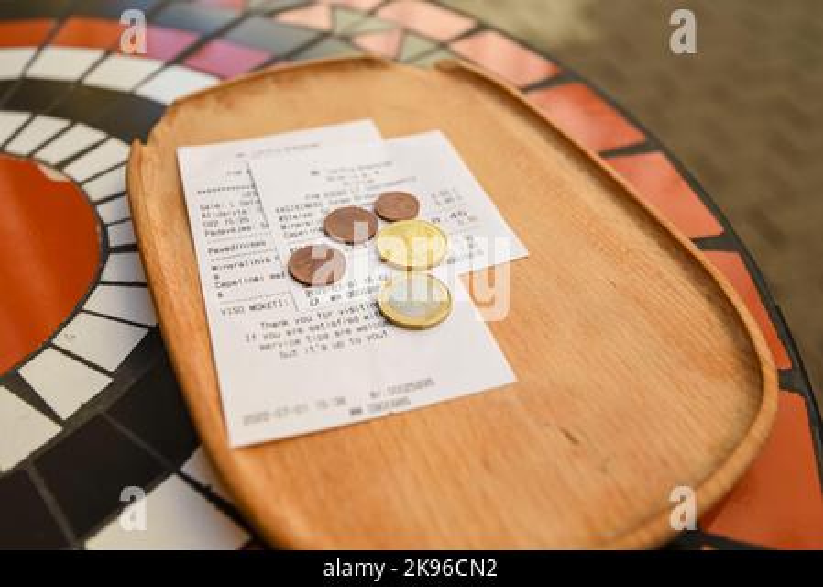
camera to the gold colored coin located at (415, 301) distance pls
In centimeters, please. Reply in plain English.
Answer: By my estimate, the gold colored coin located at (415, 301) is 34.2 centimeters from the camera.
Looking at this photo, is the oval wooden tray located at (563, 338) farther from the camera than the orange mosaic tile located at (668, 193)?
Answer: Nope
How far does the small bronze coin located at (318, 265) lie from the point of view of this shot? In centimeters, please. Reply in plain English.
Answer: From where the picture was taken, the small bronze coin located at (318, 265) is about 35.1 centimeters away.
